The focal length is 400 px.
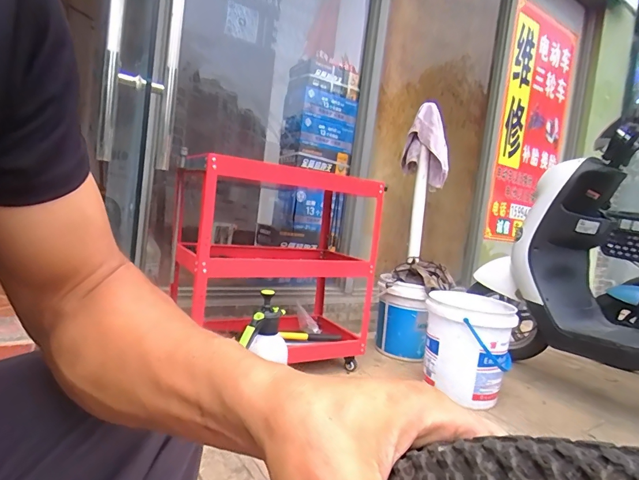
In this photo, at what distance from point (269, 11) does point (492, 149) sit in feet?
4.617

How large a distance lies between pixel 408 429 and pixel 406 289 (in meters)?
1.415

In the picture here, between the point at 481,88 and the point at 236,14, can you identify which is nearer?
the point at 236,14

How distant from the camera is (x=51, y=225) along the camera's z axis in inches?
10.08

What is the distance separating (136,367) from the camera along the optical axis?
0.238 m

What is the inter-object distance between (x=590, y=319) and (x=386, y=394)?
64.34 inches

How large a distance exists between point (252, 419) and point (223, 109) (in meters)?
1.524

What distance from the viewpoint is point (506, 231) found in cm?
250.9

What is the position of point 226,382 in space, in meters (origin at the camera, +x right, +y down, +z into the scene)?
(-0.048, 0.074, 0.206)

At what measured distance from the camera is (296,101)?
1684 millimetres

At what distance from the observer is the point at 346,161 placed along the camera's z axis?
5.883ft

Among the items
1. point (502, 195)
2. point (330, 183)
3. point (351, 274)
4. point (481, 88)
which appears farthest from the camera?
point (502, 195)

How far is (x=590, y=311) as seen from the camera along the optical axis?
1490 mm

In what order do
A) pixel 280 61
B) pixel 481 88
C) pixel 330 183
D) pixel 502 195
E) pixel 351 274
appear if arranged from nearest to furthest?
pixel 330 183 < pixel 351 274 < pixel 280 61 < pixel 481 88 < pixel 502 195

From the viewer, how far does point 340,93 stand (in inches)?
67.63

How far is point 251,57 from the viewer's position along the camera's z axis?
1.553 meters

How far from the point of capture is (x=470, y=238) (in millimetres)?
2217

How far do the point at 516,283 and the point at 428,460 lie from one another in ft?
5.074

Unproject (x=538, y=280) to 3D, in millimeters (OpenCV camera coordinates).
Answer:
(826, 153, 1500)

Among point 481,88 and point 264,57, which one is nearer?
point 264,57

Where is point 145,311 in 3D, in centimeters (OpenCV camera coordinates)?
(-11.5, 4.7, 26.3)

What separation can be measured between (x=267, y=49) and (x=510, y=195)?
1721 millimetres

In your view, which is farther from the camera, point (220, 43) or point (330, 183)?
point (220, 43)
